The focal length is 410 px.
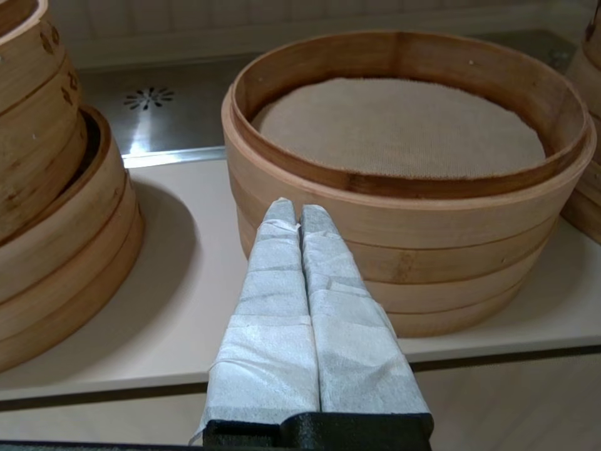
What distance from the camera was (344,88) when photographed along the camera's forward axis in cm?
41.5

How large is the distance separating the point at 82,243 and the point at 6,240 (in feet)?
0.180

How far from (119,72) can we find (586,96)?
0.721m

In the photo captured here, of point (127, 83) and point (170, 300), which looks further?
point (127, 83)

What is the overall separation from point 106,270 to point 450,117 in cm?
32.5

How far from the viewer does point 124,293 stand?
0.340m

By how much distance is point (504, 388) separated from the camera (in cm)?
35.4

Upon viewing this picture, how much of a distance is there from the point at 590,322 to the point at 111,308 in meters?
0.385

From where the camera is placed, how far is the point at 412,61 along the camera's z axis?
17.16 inches

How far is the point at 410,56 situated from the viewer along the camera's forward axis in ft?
1.425

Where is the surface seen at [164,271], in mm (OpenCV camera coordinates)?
(-123, 42, 357)

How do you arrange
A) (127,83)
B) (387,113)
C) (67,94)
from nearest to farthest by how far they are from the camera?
(67,94) → (387,113) → (127,83)

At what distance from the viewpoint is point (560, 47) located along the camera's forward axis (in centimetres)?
78.9

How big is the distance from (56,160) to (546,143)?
0.369 meters

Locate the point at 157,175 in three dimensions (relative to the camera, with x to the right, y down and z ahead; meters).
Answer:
(-0.168, -0.059, 0.463)

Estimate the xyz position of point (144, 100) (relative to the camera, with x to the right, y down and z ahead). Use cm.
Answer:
(-26.1, -21.0, 66.1)

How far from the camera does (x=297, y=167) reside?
26.3 cm

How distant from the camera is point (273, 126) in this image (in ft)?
1.149

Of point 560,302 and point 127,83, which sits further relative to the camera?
point 127,83

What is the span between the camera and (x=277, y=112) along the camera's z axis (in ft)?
1.214

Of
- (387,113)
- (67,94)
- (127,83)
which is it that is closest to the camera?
(67,94)

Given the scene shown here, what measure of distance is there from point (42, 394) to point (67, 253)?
4.36 inches
